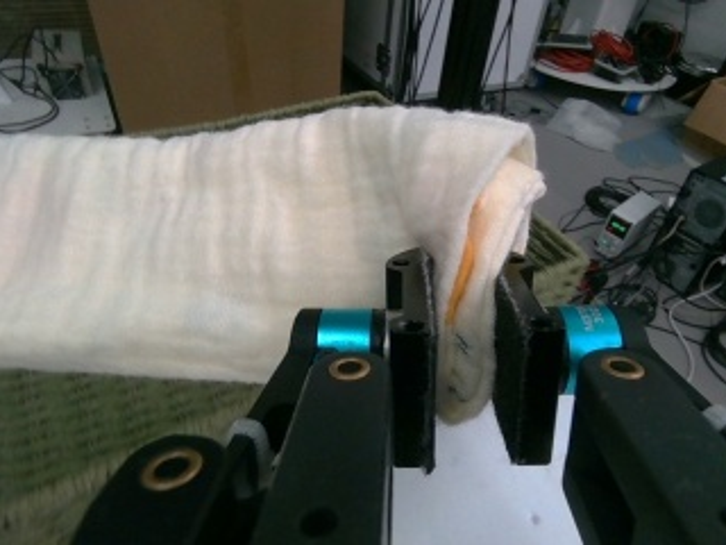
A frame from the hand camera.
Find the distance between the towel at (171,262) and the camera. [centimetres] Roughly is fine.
The towel at (171,262) sits about 17 cm away.

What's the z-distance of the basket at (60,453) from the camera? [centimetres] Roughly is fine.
It's about 30 cm away.

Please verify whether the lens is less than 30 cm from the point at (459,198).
Yes.

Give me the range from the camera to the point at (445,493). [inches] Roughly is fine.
Depth: 12 in.

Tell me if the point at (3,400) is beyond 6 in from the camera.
Yes.

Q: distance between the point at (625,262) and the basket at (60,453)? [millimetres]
approx 1560 mm

